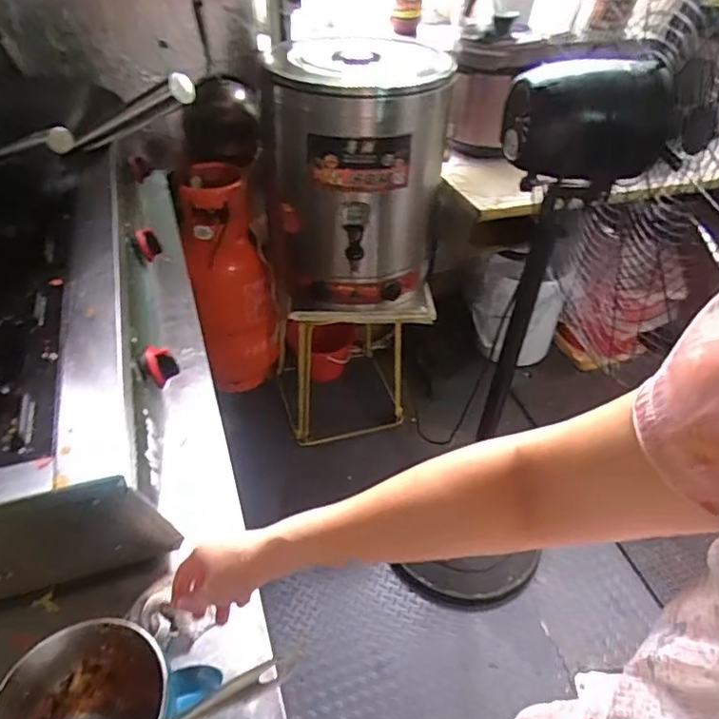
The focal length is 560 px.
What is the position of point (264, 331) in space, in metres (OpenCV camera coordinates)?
(-0.267, -0.079, 1.569)

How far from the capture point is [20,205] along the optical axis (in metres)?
0.860

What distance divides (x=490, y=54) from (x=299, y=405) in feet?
3.413

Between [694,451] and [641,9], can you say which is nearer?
[694,451]

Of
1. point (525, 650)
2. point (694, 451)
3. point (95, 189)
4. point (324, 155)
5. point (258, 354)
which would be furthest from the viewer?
point (258, 354)

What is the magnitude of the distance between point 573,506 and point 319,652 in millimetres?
1064

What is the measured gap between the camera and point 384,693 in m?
1.162

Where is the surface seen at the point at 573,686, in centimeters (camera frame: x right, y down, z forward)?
(45.0, 68.9, 118.0)

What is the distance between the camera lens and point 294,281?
1.412m

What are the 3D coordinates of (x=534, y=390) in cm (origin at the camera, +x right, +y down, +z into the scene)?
(60.1, 10.6, 191.3)

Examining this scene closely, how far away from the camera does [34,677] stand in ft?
1.549

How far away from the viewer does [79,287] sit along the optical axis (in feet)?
2.337

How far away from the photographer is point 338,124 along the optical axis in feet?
3.451

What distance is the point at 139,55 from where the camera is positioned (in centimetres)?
131.6

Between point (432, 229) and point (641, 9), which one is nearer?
point (432, 229)

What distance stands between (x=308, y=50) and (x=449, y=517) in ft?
3.722

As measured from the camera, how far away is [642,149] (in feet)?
2.480

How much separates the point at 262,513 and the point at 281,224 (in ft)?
2.439

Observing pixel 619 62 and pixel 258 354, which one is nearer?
pixel 619 62

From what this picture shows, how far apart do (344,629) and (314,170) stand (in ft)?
3.258

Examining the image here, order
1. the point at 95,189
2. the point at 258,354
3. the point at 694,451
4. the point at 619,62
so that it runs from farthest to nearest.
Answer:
the point at 258,354 → the point at 95,189 → the point at 619,62 → the point at 694,451

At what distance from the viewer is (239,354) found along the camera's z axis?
1623 millimetres

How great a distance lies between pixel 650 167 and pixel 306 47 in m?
0.800
